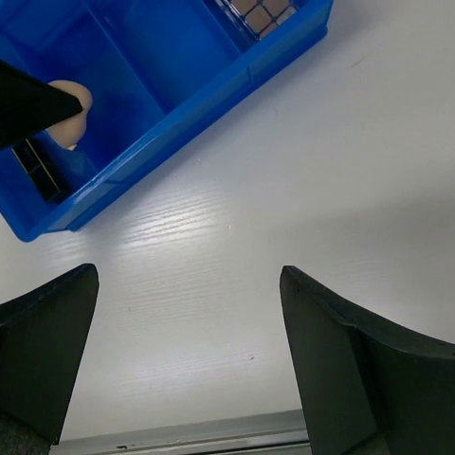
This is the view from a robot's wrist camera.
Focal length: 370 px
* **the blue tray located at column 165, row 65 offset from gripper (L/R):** 34 millimeters to the left
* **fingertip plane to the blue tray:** 291 millimeters
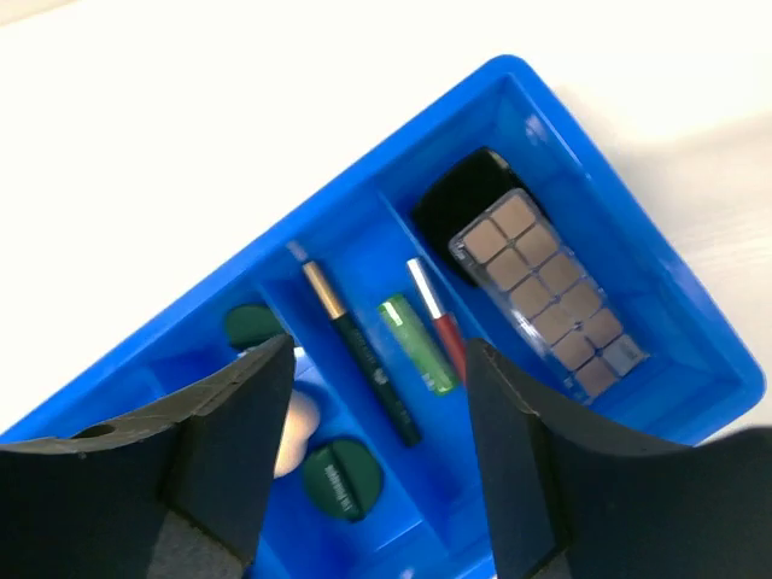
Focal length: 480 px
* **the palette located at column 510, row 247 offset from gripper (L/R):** 69 millimeters to the right
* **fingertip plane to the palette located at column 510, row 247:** 108 millimeters
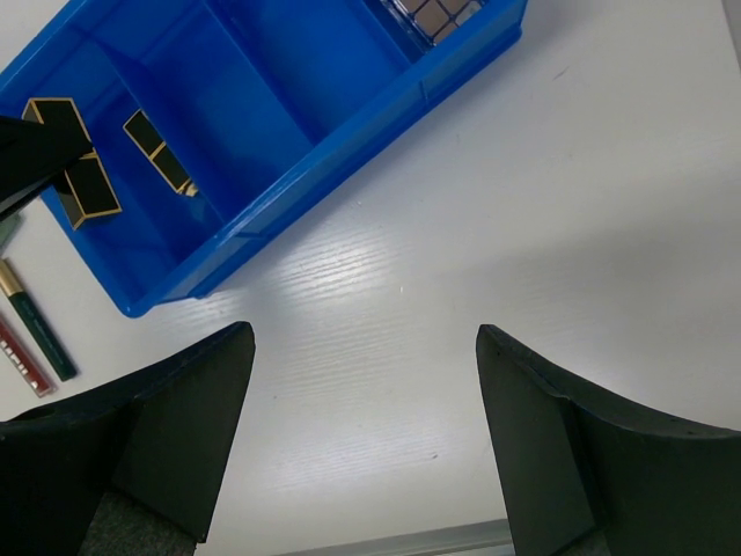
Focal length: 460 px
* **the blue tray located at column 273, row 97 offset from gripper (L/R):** 82 millimeters to the left
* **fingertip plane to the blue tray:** 262 millimeters
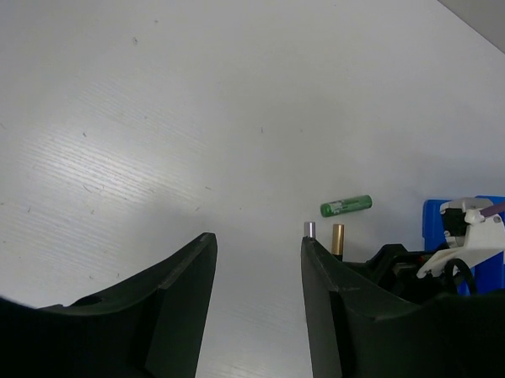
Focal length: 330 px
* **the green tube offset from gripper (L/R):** 126 millimeters to the right
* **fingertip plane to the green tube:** 196 millimeters
